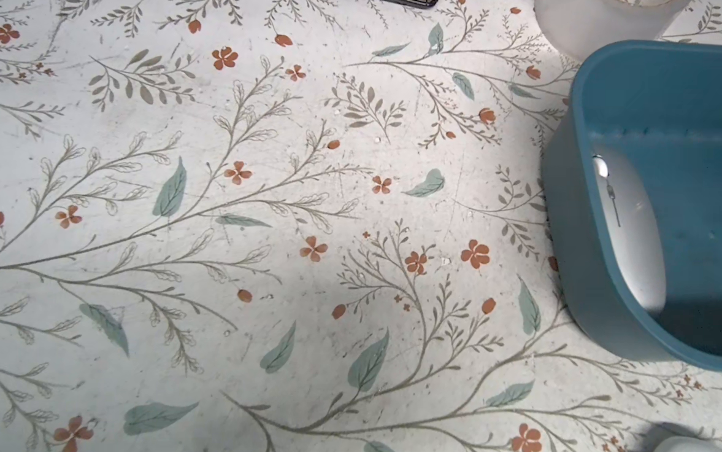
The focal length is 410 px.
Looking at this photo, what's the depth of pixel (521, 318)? Roughly 22.1 cm
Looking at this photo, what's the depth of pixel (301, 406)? Roughly 20.4 cm
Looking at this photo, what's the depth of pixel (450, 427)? Roughly 20.0 cm
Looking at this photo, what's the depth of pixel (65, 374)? Roughly 20.8 cm
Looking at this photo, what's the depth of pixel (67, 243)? Roughly 23.2 cm
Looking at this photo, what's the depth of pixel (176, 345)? Roughly 21.4 cm
